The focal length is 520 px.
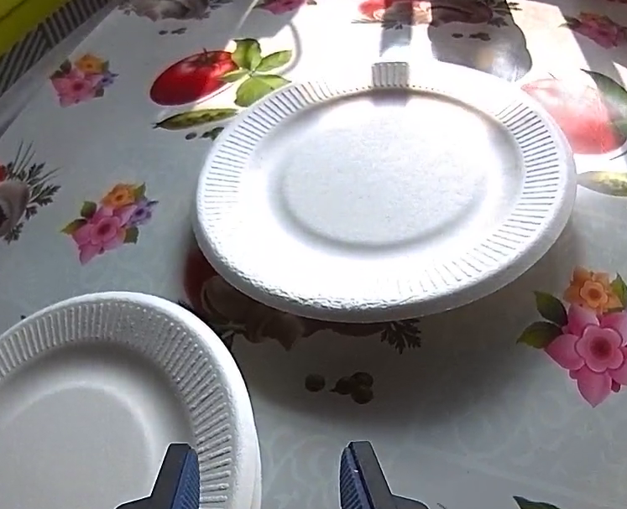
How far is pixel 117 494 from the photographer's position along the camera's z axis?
0.169 meters

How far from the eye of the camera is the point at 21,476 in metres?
0.180

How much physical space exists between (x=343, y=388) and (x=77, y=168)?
234mm

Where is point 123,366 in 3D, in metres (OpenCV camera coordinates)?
(-0.079, 0.046, 0.199)

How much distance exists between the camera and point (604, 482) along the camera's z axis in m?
0.140

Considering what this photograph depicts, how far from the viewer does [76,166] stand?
311 mm

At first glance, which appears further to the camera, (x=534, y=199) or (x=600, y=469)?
(x=534, y=199)

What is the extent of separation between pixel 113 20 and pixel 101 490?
1.262 feet

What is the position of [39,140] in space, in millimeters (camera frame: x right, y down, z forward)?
(-201, -91, 340)

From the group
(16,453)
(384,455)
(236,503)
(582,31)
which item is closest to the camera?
(236,503)

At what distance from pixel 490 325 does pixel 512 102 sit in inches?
4.81

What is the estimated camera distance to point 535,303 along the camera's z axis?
187mm

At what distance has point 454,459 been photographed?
0.157m

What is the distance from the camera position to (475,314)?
7.46 inches

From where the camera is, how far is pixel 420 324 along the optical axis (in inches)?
7.56

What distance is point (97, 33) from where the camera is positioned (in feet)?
1.261

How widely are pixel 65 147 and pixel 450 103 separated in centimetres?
25.6

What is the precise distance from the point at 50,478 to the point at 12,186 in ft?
0.741

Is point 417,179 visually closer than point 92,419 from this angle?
No

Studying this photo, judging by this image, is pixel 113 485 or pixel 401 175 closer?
pixel 113 485

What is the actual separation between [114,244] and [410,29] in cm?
24.0

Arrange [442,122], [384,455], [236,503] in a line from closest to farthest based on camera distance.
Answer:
[236,503] → [384,455] → [442,122]

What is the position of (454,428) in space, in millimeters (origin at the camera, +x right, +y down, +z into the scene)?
(49, 58, 164)
